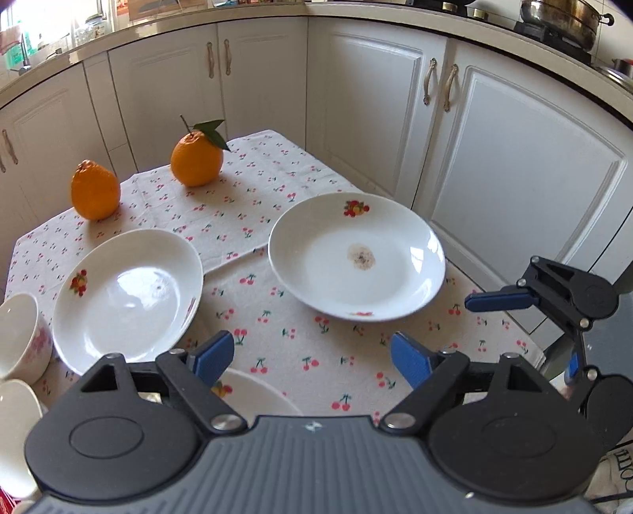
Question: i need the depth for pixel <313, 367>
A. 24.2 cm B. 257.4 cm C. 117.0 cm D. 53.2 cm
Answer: A. 24.2 cm

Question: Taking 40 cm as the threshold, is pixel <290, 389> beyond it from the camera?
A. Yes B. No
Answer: B. No

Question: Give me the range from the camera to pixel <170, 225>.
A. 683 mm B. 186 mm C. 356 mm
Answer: C. 356 mm

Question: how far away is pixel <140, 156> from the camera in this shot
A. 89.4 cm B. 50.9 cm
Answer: A. 89.4 cm

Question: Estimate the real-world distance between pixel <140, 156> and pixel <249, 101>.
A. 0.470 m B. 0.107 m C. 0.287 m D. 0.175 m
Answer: A. 0.470 m

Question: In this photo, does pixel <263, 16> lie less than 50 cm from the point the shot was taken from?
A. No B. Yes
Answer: A. No

